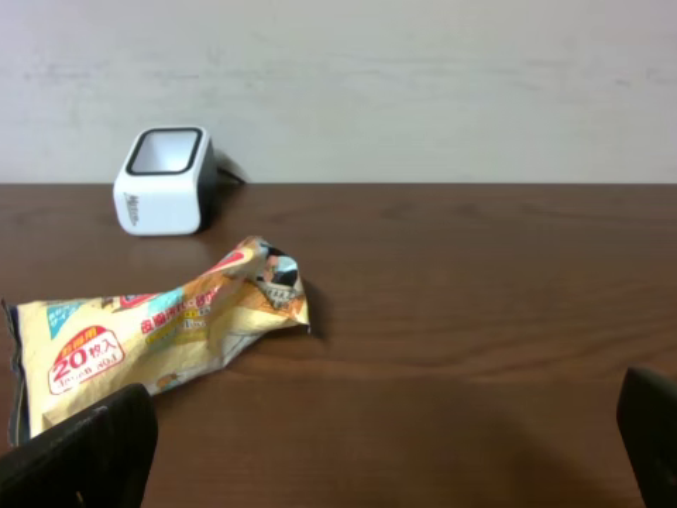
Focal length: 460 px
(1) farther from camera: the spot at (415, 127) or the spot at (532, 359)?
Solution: spot at (415, 127)
